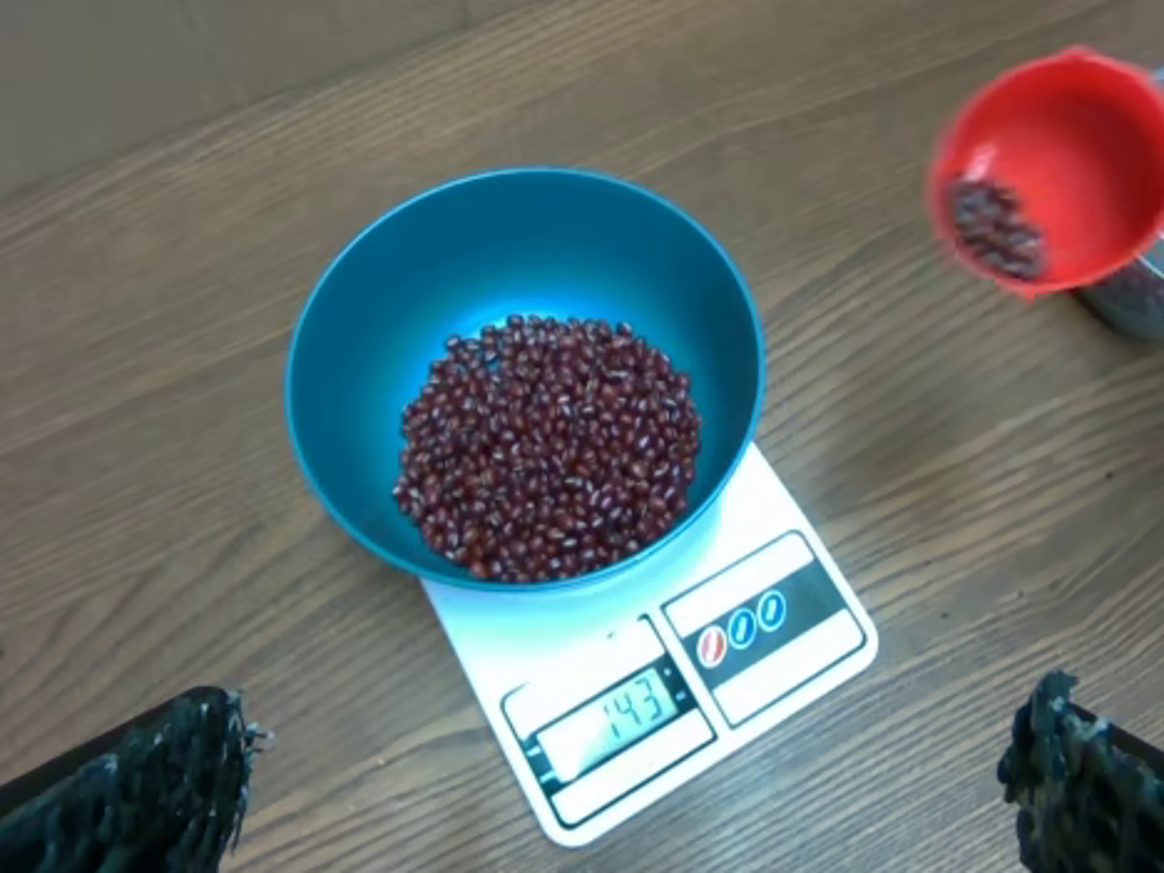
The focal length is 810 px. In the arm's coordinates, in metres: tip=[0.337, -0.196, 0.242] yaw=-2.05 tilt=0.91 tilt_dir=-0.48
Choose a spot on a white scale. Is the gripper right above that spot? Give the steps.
White scale: at (640, 672)
Going straight down, the gripper lands at: (631, 807)
Error right in the picture ≈ 0.003 m
Error up in the picture ≈ 0.049 m
Picture right, in the arm's axes = (cos(yaw), sin(yaw)) = (cos(-2.05), sin(-2.05)) = (-0.461, -0.887)
Picture up, in the arm's axes = (-sin(yaw), cos(yaw)) = (0.887, -0.461)
Move = error right · picture right + error up · picture up = 0.003 · (-0.461, -0.887) + 0.049 · (0.887, -0.461) = (0.042, -0.025) m
New position = tip + move = (0.337, -0.196) + (0.042, -0.025) = (0.379, -0.221) m
Distance to move = √(0.042² + (-0.025)²) = 0.049 m
Lined up (within 0.02 m)? 0.049 ≥ 0.02, so no
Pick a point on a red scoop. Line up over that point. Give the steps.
Red scoop: at (1070, 133)
Going straight down, the gripper lands at: (631, 807)
Error right in the picture ≈ 0.120 m
Error up in the picture ≈ 0.165 m
Picture right, in the arm's axes = (cos(yaw), sin(yaw)) = (cos(-2.05), sin(-2.05)) = (-0.461, -0.887)
Picture up, in the arm's axes = (-sin(yaw), cos(yaw)) = (0.887, -0.461)
Move = error right · picture right + error up · picture up = 0.120 · (-0.461, -0.887) + 0.165 · (0.887, -0.461) = (0.091, -0.183) m
New position = tip + move = (0.337, -0.196) + (0.091, -0.183) = (0.428, -0.379) m
Distance to move = √(0.091² + (-0.183)²) = 0.204 m
Lined up already (within 0.02 m)? 0.204 ≥ 0.02, so no
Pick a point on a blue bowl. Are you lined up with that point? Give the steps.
Blue bowl: at (528, 240)
Going straight down, the gripper lands at: (631, 807)
Error right in the picture ≈ -0.045 m
Error up in the picture ≈ 0.215 m
Picture right, in the arm's axes = (cos(yaw), sin(yaw)) = (cos(-2.05), sin(-2.05)) = (-0.461, -0.887)
Picture up, in the arm's axes = (-sin(yaw), cos(yaw)) = (0.887, -0.461)
Move = error right · picture right + error up · picture up = -0.045 · (-0.461, -0.887) + 0.215 · (0.887, -0.461) = (0.211, -0.059) m
New position = tip + move = (0.337, -0.196) + (0.211, -0.059) = (0.548, -0.255) m
Distance to move = √(0.211² + (-0.059)²) = 0.219 m
Lined up (within 0.02 m)? 0.219 ≥ 0.02, so no
